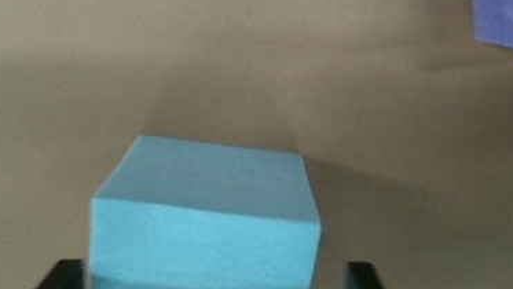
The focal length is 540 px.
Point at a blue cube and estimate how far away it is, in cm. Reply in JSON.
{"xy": [205, 229], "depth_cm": 13.6}
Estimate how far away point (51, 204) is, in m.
0.197
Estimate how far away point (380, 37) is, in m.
0.184
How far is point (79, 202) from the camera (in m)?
0.197
